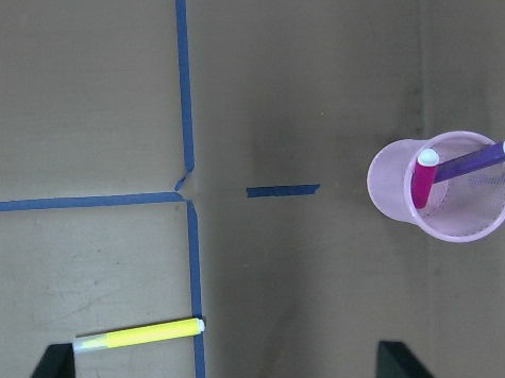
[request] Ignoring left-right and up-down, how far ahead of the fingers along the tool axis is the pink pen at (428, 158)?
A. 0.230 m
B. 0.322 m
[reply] A
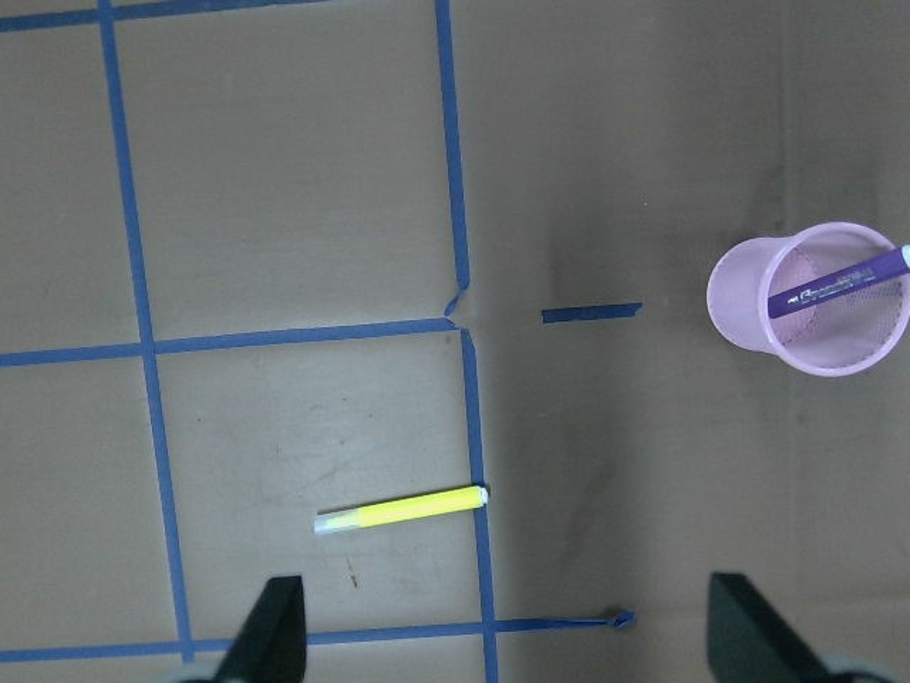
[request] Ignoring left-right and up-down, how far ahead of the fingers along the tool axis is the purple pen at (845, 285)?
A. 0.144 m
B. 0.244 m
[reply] B
